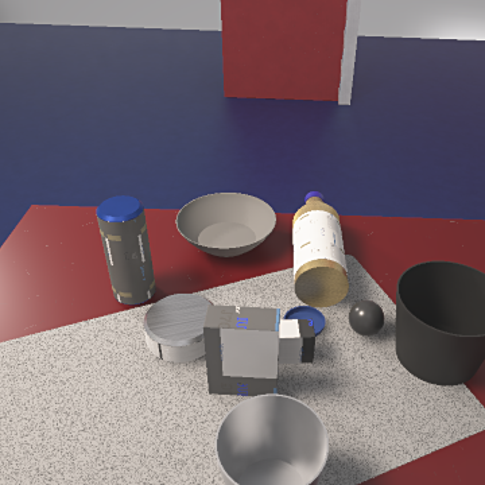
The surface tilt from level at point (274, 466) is 1 degree.
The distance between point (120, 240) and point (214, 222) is 22 centimetres.
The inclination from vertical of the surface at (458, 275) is 8 degrees.
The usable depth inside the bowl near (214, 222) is 4 centimetres.
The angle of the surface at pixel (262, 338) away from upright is 0 degrees.
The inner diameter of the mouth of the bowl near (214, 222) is 14 centimetres.
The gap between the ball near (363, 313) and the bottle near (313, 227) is 2 centimetres.
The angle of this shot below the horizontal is 37 degrees.
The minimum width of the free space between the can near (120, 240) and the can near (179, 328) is 4 centimetres.
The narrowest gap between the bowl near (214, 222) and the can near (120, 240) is 6 centimetres.
